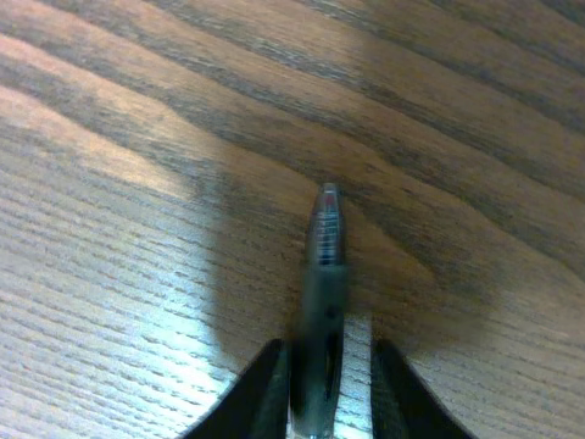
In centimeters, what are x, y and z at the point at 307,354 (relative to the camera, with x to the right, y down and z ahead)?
(0.4, 3.1, 9.1)

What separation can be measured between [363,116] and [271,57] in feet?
0.078

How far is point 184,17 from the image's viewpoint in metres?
0.088

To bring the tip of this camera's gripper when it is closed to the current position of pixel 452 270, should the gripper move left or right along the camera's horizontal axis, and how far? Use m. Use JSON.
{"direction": "right", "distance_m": 0.030}

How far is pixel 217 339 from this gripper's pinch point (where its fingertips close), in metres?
0.027

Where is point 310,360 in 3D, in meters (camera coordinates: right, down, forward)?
(0.004, 0.032, 0.091)

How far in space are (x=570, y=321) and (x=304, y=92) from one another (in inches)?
3.25

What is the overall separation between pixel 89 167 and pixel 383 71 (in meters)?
0.071

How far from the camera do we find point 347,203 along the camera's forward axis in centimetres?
9.0

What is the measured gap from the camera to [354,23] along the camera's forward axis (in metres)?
0.083

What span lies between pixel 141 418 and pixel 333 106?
0.094 metres

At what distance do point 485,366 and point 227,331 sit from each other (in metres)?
0.064

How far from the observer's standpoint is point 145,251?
0.323 feet

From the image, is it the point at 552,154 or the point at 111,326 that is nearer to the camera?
the point at 552,154

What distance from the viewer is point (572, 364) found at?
90mm

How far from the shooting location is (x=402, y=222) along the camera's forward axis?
0.089 m

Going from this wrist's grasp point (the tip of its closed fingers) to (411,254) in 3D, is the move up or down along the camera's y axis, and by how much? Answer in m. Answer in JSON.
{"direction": "up", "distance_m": 0.026}

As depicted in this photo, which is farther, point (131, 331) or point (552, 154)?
point (131, 331)

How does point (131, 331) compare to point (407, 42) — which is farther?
point (131, 331)

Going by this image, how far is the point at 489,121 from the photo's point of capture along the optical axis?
83mm

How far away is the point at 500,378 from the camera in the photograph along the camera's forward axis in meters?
0.093

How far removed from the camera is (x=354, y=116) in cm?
8.6

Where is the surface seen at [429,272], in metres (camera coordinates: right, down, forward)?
(0.032, 0.012, 0.090)

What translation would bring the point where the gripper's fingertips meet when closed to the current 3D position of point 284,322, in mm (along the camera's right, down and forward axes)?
(-9, -9, 3)
